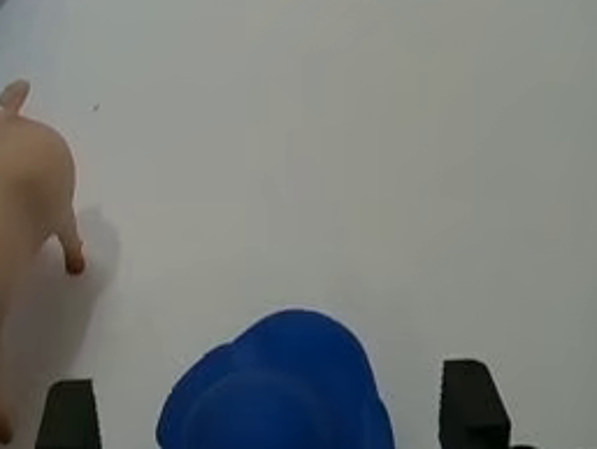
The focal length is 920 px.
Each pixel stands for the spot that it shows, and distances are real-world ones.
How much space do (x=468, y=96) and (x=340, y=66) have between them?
37 millimetres

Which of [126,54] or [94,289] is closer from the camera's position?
[94,289]

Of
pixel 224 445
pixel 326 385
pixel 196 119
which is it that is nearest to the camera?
pixel 224 445

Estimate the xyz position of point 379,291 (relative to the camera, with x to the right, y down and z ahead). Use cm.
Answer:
(1.9, 1.6, 22.1)

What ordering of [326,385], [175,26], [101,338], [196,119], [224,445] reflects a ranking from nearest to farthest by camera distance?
[224,445], [326,385], [101,338], [196,119], [175,26]

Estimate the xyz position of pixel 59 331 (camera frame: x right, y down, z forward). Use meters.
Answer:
(-0.056, 0.025, 0.212)

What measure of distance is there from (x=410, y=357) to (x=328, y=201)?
47 millimetres

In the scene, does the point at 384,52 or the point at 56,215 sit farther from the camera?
the point at 384,52

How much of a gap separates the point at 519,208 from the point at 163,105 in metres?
0.10

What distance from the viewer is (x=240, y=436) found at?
0.512 feet

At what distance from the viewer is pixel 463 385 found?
0.17 m

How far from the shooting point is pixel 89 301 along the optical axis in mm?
217

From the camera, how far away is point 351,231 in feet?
0.76

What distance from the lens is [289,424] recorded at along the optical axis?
15.9 cm

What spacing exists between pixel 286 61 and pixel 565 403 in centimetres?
12.1

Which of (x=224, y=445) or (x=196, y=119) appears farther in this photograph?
(x=196, y=119)

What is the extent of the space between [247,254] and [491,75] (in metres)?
0.09

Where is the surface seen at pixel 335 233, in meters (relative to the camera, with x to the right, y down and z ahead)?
(0.009, 0.002, 0.230)

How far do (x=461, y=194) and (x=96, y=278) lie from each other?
0.09 meters

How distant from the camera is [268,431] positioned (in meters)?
0.16

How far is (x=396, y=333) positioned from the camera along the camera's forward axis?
214 millimetres

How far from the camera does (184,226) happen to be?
23.0 cm

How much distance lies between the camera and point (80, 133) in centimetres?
24.7
